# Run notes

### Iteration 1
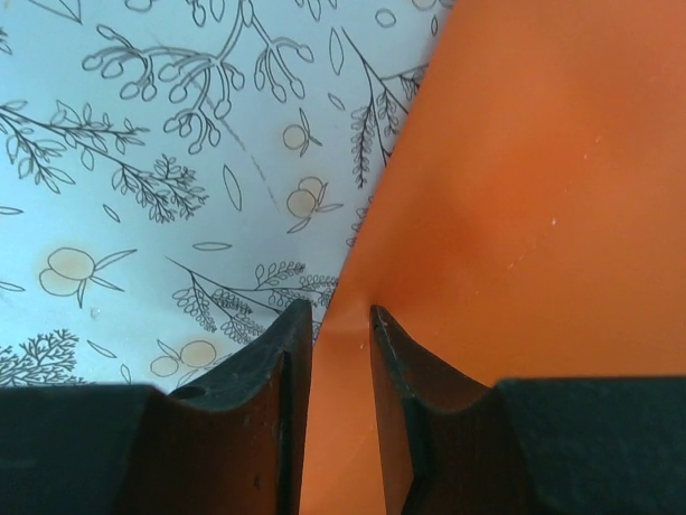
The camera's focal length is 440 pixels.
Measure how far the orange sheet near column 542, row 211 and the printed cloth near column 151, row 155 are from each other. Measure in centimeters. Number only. 13.0
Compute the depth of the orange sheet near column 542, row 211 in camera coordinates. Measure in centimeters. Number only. 15.7
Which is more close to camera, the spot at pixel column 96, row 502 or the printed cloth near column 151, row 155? spot at pixel column 96, row 502
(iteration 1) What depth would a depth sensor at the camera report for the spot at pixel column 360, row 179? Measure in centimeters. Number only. 14.0
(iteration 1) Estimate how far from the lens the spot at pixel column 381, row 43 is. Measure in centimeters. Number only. 12.4

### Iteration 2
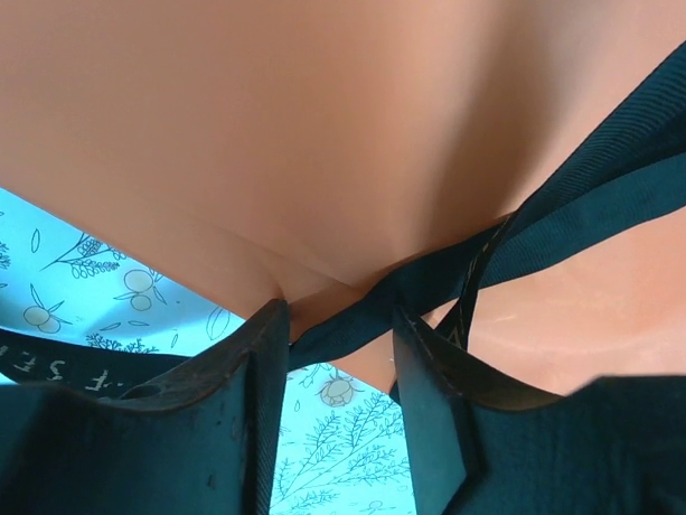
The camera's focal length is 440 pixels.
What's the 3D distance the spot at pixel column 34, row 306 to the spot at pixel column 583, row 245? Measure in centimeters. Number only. 21.4

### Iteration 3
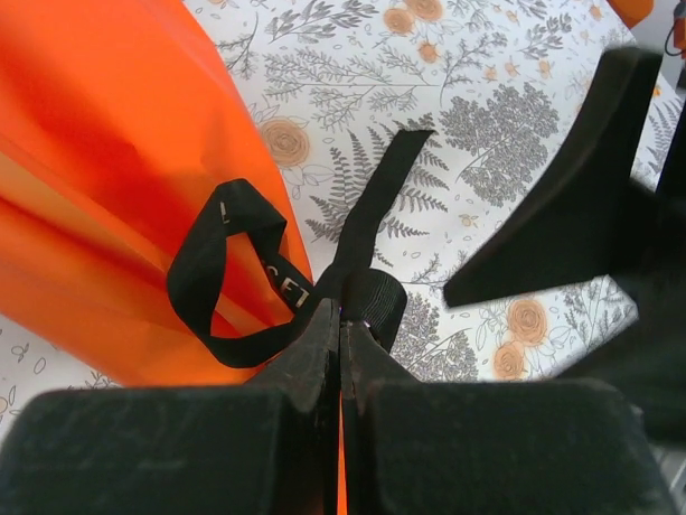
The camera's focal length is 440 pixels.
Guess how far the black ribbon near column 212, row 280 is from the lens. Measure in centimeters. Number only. 16.0
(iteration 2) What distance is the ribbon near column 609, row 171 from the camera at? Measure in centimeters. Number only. 12.8
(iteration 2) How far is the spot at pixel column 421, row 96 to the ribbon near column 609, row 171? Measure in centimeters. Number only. 5.9
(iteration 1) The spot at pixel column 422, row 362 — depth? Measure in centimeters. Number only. 9.2
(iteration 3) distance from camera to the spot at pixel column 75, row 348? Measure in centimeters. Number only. 19.4
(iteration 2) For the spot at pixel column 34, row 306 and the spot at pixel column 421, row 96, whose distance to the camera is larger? spot at pixel column 34, row 306
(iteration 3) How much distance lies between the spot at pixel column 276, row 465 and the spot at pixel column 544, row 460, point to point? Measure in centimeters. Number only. 2.0
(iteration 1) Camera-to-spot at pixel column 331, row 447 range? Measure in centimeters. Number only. 18.7
